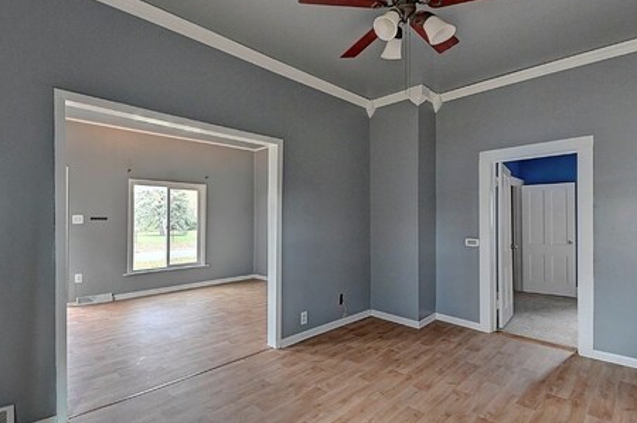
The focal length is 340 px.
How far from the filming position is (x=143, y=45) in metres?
2.56

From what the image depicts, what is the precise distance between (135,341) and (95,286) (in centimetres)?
240

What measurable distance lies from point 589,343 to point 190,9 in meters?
4.62

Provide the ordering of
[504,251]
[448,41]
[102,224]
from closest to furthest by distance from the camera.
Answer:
1. [448,41]
2. [504,251]
3. [102,224]

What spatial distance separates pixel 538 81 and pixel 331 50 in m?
2.26

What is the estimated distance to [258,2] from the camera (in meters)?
2.52

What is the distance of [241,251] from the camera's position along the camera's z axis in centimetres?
738

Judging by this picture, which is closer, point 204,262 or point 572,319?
point 572,319

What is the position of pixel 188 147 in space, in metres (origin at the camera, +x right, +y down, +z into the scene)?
(-2.54, -1.24, 6.55)

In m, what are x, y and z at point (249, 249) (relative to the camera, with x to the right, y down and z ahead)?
(-1.55, 0.87, 7.53)

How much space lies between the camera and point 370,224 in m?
4.60

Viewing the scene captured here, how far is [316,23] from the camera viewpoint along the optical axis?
279 centimetres

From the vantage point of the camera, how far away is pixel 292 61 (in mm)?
3486

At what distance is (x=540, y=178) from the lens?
6.24 meters

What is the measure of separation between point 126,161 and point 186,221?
1.52 metres

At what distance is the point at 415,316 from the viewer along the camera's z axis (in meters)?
4.08

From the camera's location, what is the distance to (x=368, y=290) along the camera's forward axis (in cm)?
455

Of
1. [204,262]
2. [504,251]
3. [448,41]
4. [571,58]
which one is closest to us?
[448,41]

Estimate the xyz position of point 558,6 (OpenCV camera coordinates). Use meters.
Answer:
(1.82, -1.56, 2.58)

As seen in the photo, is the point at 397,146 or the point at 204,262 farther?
the point at 204,262

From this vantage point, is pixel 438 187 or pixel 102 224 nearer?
pixel 438 187

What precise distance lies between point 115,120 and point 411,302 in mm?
4831

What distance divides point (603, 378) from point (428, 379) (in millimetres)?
1480
